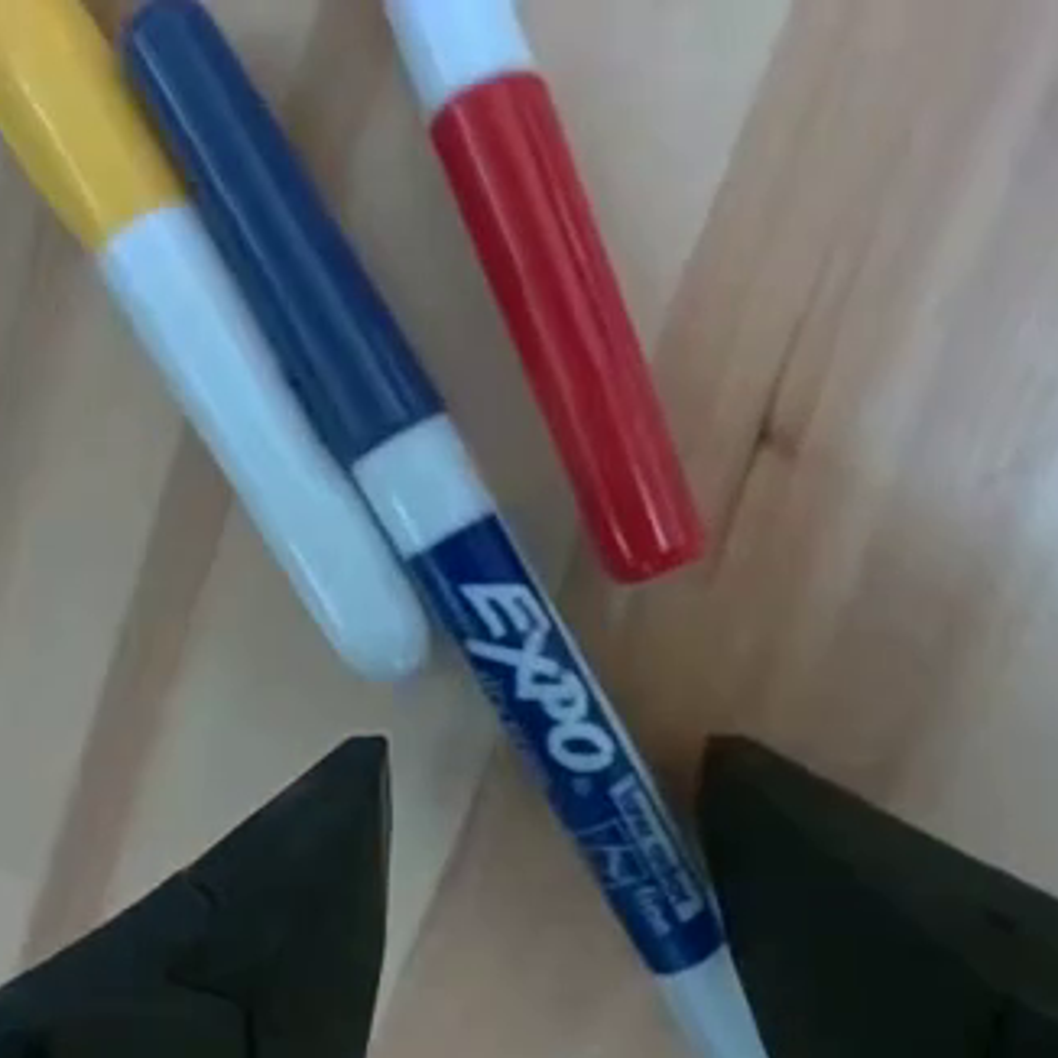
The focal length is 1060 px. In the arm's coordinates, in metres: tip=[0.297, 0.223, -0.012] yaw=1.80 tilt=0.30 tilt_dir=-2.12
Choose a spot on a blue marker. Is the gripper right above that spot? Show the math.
Blue marker: at (446, 517)
Going straight down, the gripper lands at: (548, 768)
Offset right in the picture ≈ -0.008 m
Offset up in the picture ≈ 0.027 m
Picture right, in the arm's axes = (cos(yaw), sin(yaw)) = (cos(1.80), sin(1.80)) = (-0.227, 0.974)
Picture up, in the arm's axes = (-sin(yaw), cos(yaw)) = (-0.974, -0.227)
Move = offset right × picture right + offset up × picture up = -0.008 × (-0.227, 0.974) + 0.027 × (-0.974, -0.227) = (-0.024, -0.014) m
Target = tip + move = (0.297, 0.223) + (-0.024, -0.014) = (0.273, 0.209) m
Length of the move = √((-0.024)² + (-0.014)²) = 0.028 m
Lined up (within 0.02 m)? 0.028 ≥ 0.02, so no
